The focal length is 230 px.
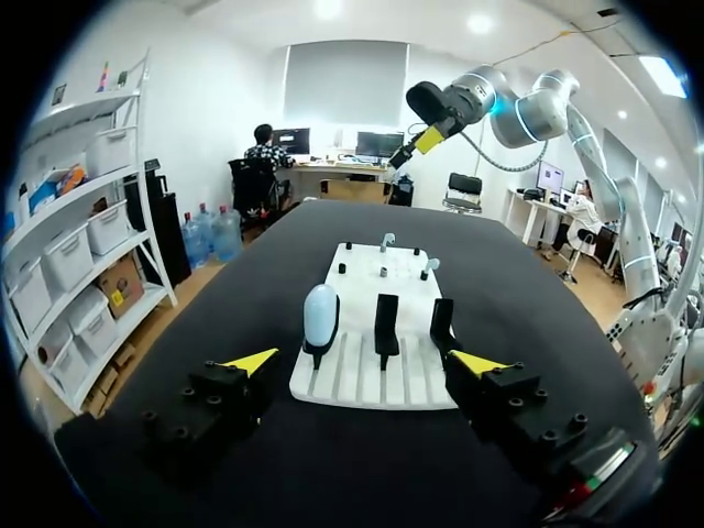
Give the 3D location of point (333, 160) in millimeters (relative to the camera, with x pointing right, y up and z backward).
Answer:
(-323, 1197, -2354)

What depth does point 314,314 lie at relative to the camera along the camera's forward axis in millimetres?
183

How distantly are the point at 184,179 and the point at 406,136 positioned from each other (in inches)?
96.86

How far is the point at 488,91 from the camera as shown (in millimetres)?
307

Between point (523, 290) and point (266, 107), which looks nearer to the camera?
point (523, 290)

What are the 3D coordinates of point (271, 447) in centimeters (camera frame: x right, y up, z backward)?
(-6.9, -13.4, -12.5)

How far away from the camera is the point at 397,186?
98.53 inches

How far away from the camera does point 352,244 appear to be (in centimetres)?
42.4

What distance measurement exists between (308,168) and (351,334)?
227.1 cm

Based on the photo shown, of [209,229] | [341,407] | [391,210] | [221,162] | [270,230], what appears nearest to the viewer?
[341,407]

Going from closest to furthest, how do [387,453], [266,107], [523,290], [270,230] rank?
[387,453] → [523,290] → [270,230] → [266,107]

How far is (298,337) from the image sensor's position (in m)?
0.23

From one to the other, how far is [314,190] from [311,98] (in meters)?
1.26

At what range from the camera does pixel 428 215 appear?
0.67 meters

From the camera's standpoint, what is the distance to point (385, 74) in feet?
6.86

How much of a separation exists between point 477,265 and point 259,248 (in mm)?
418

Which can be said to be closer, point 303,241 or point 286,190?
point 303,241

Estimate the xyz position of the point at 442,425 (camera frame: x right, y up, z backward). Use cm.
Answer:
(6.5, -12.9, -15.1)

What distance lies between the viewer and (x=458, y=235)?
0.53m

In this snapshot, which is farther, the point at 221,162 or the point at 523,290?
the point at 221,162

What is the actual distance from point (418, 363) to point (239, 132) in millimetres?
2906

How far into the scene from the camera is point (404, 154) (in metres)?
0.36

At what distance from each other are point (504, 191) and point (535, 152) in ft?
2.52
